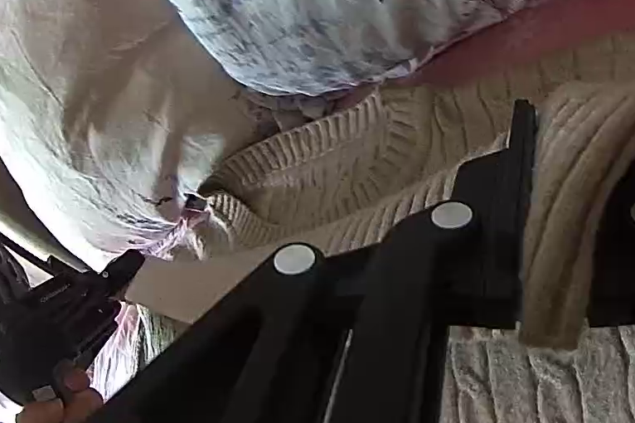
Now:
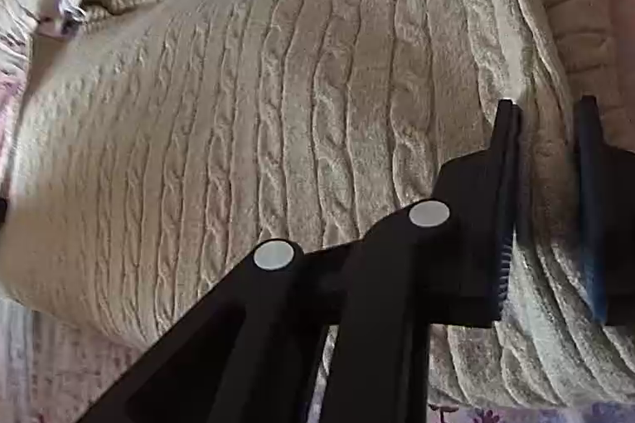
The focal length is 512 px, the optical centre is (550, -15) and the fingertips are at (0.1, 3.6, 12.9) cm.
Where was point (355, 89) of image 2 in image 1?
[586, 372]
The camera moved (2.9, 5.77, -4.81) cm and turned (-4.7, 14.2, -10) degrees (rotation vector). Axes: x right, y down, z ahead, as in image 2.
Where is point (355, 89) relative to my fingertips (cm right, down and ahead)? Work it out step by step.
Match in image 1: (586, 372)
Lens distortion: too large to triangulate
Estimated depth ≈ 14.9 cm
Right of the camera ≈ -6.1 cm
Down from the camera ≈ 3.3 cm
Offset = (right, down, depth) - fingertips = (-6.1, 3.3, 14.9) - (0.1, 3.6, 12.9) = (-6.2, -0.3, 2.0) cm
If I closed now, would that point be between the fingertips? no
